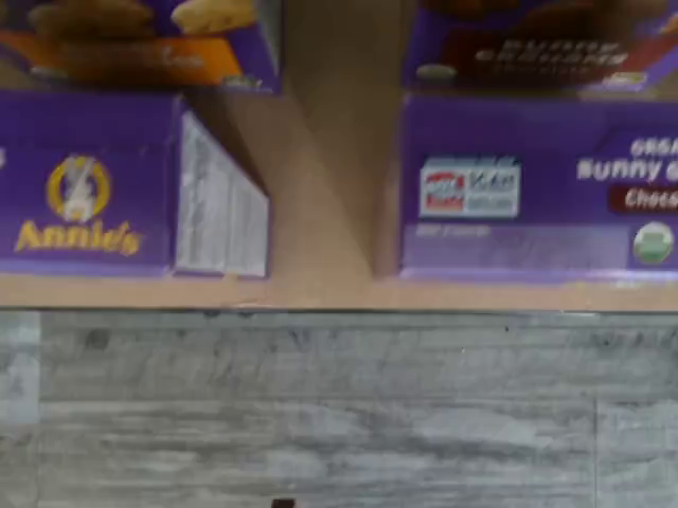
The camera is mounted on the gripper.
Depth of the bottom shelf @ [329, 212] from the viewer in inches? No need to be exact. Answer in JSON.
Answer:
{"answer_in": 14}
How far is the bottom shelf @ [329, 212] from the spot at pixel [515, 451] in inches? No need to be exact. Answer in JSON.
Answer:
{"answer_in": 8}
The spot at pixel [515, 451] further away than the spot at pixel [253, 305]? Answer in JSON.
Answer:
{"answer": true}
